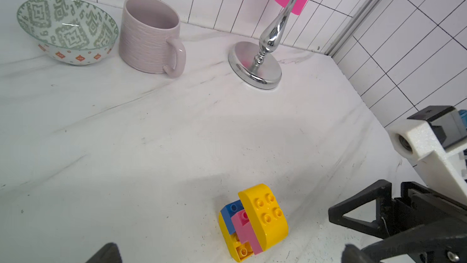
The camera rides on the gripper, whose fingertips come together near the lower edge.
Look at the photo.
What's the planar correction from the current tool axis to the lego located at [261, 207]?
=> To line the gripper up with the lego located at [261, 207] in its own frame, it should move 3 centimeters right and 8 centimeters down.
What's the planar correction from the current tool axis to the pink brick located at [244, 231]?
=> The in-plane displacement from the gripper axis to the pink brick located at [244, 231] amounts to 1 centimeter right and 12 centimeters down.
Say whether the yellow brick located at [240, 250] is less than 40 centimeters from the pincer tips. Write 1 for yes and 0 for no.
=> 1
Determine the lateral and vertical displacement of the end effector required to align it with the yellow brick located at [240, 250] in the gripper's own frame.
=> The in-plane displacement from the gripper axis to the yellow brick located at [240, 250] amounts to 1 centimeter right and 16 centimeters down.
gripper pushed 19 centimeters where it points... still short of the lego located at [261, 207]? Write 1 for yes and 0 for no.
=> 0
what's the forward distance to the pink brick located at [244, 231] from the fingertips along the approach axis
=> The approach depth from the fingertips to the pink brick located at [244, 231] is about 11 centimeters.
